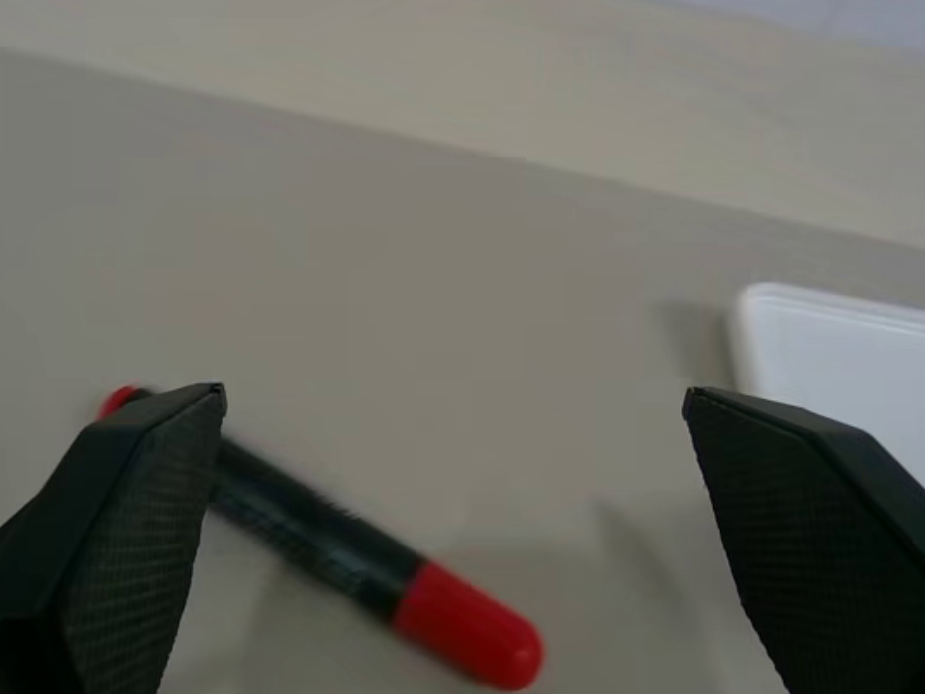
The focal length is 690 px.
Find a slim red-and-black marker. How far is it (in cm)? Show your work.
Location: (418, 596)
Edges: (354, 600), (391, 539)
Span in the image = sqrt((391 - 354)^2 + (600 - 539)^2) = 71 px
Actual span ≈ 1.6 cm
Distance from the camera = focal length * actual span / span in the image = 690 * 1.6 / 71 = 15.5 cm
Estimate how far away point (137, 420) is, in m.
0.08
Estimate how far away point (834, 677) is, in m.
0.07
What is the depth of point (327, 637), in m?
0.16
